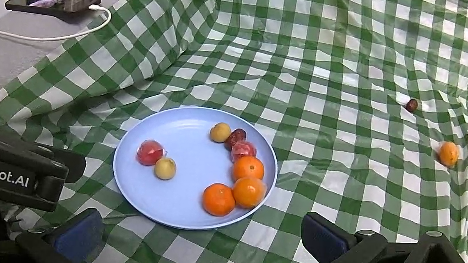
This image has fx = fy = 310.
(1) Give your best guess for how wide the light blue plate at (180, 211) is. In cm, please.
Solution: Probably around 19.7 cm.
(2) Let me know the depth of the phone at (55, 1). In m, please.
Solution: That's 0.399 m.
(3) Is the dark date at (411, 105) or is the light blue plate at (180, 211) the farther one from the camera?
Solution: The dark date is further.
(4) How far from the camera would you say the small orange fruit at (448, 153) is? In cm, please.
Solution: Depth: 38.5 cm.
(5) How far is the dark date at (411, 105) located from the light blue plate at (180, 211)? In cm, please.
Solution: Straight line: 46.7 cm.
